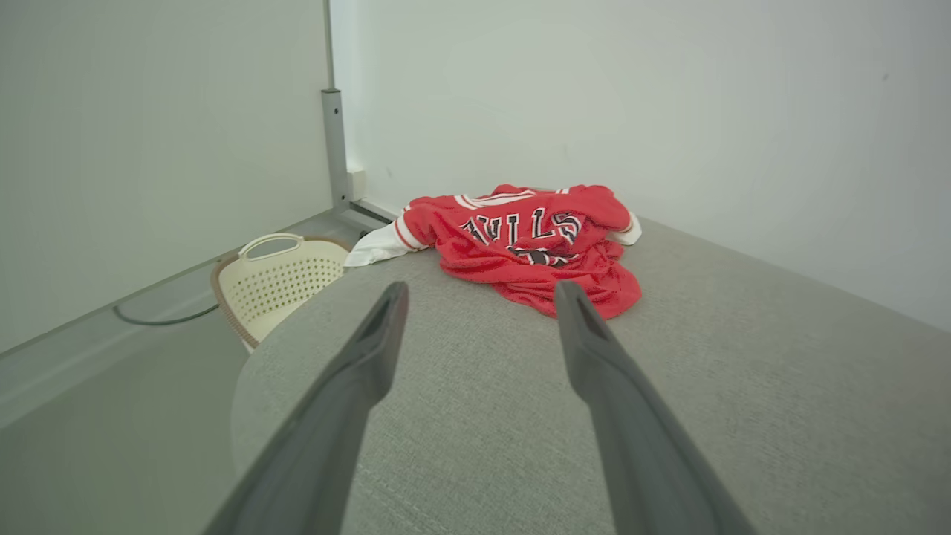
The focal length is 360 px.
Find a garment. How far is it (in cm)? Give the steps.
Pixel: (523, 238)
Edge pixels: (354, 247), (622, 252)
Apparent span = √((622 − 354)² + (252 − 247)²) = 268 px
Actual span ≈ 28.9 cm
Depth = focal length × actual span ÷ apparent span = 360 × 28.9 ÷ 268 = 38.8 cm
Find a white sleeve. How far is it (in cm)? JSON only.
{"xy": [625, 236], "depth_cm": 42.1}
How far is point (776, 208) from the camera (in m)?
0.569
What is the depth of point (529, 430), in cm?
23.5
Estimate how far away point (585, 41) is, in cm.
61.5
